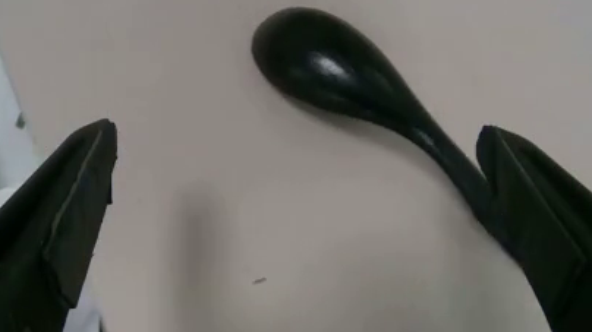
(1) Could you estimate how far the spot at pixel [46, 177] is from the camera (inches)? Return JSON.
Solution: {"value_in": 3.8}
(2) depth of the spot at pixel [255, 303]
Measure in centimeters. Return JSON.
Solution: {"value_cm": 19.5}
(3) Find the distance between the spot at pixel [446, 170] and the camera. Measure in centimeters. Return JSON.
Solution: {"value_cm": 20.1}
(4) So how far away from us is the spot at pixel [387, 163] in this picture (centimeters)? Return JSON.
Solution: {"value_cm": 21.1}
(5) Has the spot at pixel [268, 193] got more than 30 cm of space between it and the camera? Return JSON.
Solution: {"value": false}
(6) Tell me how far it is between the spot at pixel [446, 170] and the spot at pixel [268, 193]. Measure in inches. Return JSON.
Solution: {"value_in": 2.9}
